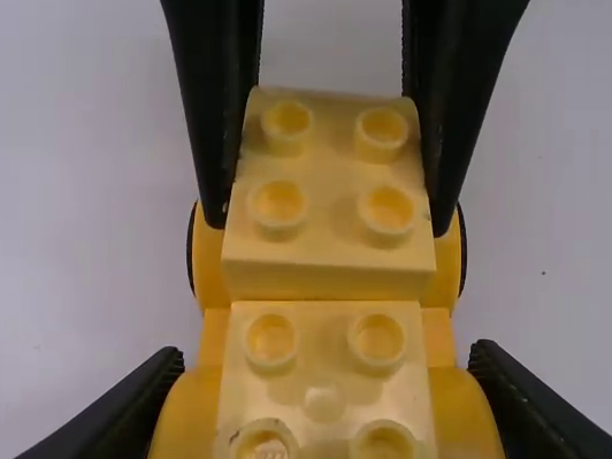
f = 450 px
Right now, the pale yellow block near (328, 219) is 0.037 m from the gripper tips.
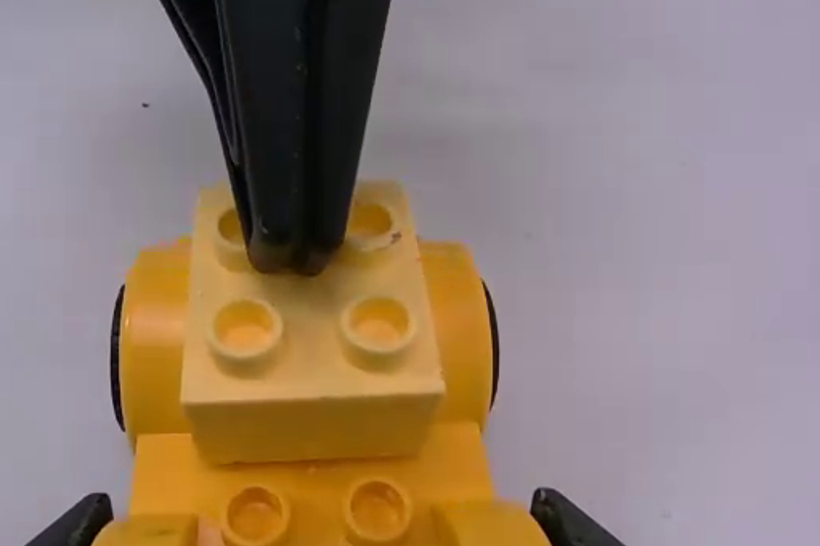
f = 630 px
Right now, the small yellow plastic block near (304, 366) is 0.032 m from the gripper tips.
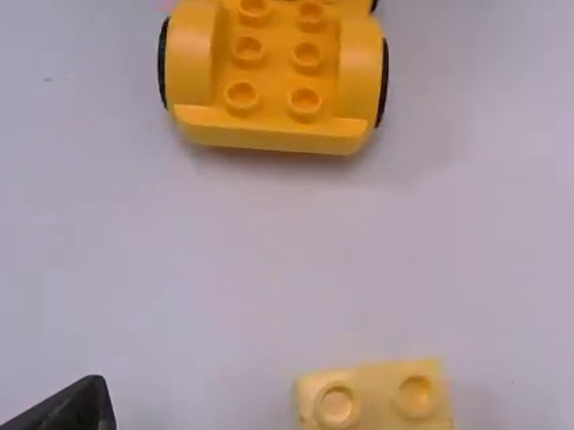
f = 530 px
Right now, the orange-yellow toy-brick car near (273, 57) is 0.095 m from the gripper tips.
